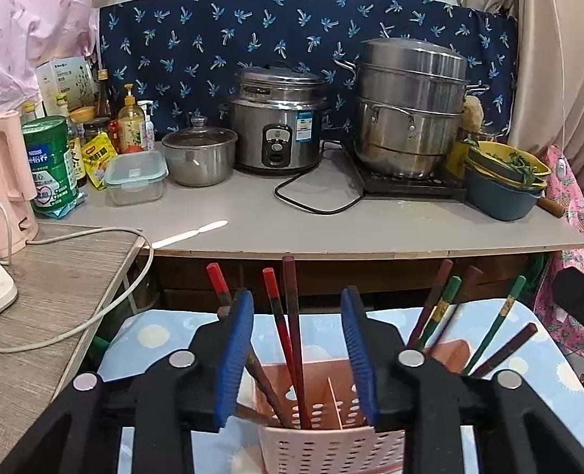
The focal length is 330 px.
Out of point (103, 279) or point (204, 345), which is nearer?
point (204, 345)

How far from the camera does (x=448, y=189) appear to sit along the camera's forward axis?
30.11 inches

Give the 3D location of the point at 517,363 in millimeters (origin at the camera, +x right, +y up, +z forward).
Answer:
(329, -195, 383)

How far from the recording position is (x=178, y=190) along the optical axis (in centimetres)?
75.5

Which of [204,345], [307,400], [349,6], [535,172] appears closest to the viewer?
[204,345]

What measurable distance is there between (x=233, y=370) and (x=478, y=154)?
2.593 ft

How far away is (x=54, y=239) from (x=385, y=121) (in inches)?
28.66

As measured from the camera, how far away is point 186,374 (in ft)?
0.25

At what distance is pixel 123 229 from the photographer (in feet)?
1.78

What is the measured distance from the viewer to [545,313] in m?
0.79

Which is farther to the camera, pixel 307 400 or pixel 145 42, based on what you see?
pixel 145 42

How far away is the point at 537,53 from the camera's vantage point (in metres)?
0.76

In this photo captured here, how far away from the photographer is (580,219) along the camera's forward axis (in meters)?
0.73

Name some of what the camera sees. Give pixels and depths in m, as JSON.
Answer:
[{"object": "pink basket", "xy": [330, 447], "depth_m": 0.217}, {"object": "dark red chopstick", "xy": [294, 334], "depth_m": 0.219}]

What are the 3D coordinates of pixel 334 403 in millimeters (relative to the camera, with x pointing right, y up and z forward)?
(34, -136, 244)

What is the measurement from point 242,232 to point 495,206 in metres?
0.59

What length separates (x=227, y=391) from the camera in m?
0.08

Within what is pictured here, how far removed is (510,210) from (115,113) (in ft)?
3.62
